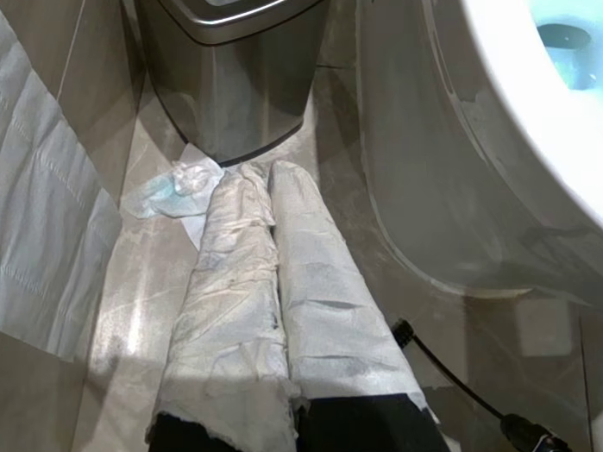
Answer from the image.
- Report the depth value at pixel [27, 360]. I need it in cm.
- 47.1 cm
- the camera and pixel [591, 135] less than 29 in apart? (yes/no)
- yes
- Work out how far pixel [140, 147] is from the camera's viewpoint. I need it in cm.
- 77.5 cm
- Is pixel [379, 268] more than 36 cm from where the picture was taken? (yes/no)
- yes
